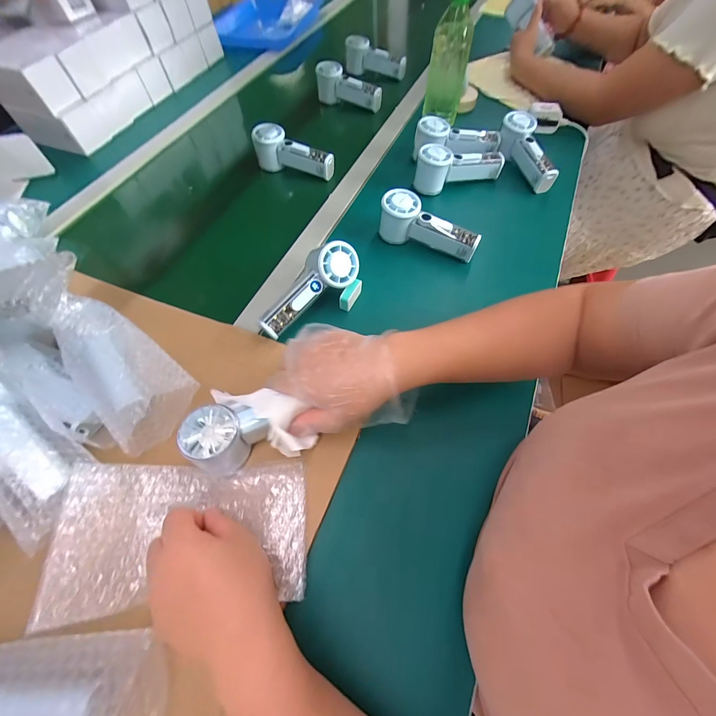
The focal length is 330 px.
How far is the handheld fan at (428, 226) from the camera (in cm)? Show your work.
Edge pixels: (380, 212), (481, 237)
Actual size: about 15.7 cm
Size in the image = sqrt((481 - 380)^2 + (237 - 212)^2) = 104 px
Depth = focal length * actual size / size in the image = 330 * 15.7 / 104 = 49.8 cm
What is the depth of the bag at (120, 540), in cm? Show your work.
Edge pixels: (47, 551), (306, 547)
Actual size: about 23.1 cm
Size in the image = sqrt((306 - 47)^2 + (551 - 547)^2) = 259 px
Depth = focal length * actual size / size in the image = 330 * 23.1 / 259 = 29.4 cm
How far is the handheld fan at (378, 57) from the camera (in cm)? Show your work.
Edge pixels: (345, 54), (406, 60)
Actual size: about 15.3 cm
Size in the image = sqrt((406 - 345)^2 + (60 - 54)^2) = 61 px
Depth = focal length * actual size / size in the image = 330 * 15.3 / 61 = 82.8 cm
